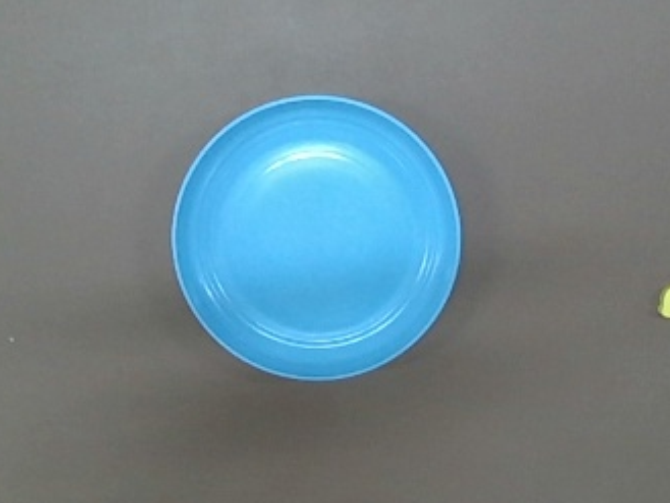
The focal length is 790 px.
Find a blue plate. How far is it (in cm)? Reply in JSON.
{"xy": [318, 222], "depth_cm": 55.7}
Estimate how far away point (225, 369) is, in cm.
57.6
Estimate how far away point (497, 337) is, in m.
0.58
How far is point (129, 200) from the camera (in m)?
0.56
